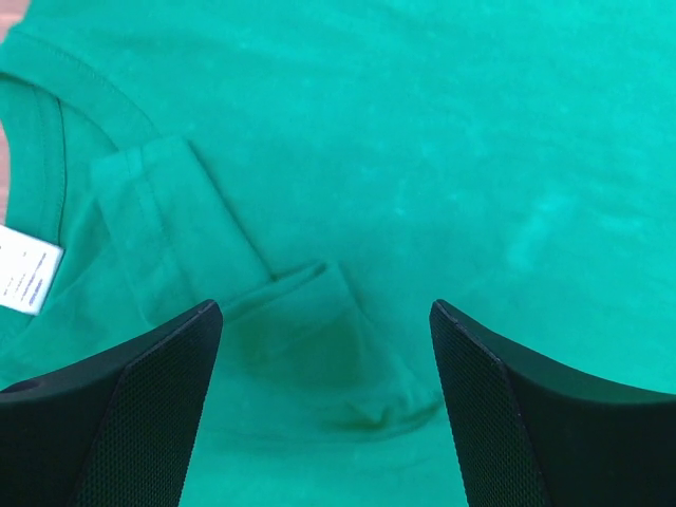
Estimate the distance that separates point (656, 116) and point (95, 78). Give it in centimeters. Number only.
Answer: 26.3
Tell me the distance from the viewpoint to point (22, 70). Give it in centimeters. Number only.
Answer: 18.2
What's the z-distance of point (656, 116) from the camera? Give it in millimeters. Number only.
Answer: 196
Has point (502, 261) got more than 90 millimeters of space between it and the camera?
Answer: Yes
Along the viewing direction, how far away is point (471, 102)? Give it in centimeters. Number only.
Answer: 19.3
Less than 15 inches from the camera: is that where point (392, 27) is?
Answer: Yes
